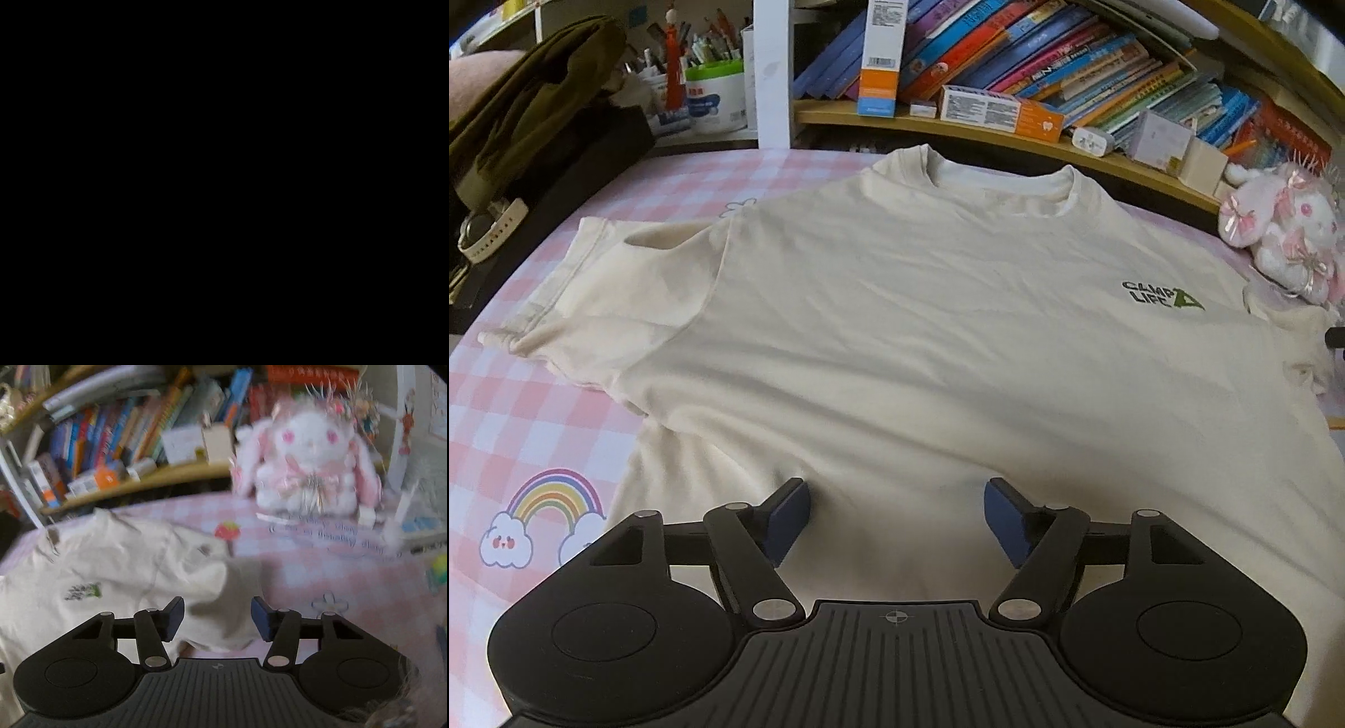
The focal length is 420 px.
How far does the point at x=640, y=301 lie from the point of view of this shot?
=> About 226 mm.
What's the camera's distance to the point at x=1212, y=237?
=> The point at x=1212, y=237 sits about 409 mm away.
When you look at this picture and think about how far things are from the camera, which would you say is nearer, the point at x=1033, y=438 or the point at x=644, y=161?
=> It looks like the point at x=1033, y=438 is nearer.
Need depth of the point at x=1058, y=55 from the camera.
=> 353 mm from the camera.
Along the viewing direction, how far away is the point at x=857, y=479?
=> Somewhere near 167 mm.
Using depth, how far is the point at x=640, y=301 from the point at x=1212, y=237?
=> Close to 619 mm.
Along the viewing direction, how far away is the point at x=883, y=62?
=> It's about 334 mm away.
